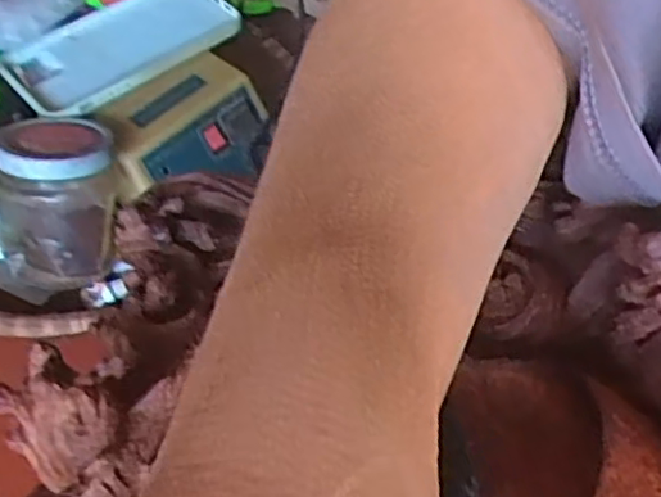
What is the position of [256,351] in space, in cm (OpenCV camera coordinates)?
(-1.0, 1.3, 10.5)

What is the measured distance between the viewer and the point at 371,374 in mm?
99

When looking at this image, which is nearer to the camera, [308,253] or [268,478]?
[268,478]

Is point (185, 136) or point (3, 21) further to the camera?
point (3, 21)

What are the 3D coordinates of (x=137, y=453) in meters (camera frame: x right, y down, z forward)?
(-0.051, 0.054, 0.216)

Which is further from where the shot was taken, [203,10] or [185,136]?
[203,10]

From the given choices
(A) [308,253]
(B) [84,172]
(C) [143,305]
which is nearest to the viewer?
(A) [308,253]

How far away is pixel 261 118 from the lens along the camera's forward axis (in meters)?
0.565

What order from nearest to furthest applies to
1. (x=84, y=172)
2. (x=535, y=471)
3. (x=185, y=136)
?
(x=535, y=471) < (x=84, y=172) < (x=185, y=136)

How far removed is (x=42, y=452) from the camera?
0.247m

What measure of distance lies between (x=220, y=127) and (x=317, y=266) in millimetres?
441

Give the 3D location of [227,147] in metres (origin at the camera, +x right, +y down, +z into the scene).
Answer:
(-0.069, -0.068, 0.550)

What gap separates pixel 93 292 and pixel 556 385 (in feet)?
1.105

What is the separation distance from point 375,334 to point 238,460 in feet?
0.082

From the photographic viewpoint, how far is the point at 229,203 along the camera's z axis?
1.135 ft

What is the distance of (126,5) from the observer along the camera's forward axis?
22.20 inches

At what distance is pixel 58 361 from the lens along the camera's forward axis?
254 millimetres

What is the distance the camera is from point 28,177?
45.5cm

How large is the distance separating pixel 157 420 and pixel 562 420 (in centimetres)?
12.1

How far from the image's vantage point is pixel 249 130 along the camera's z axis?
22.19 inches

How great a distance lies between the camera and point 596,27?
19.8cm

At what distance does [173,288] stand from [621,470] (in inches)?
6.78

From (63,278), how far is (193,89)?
15.0cm
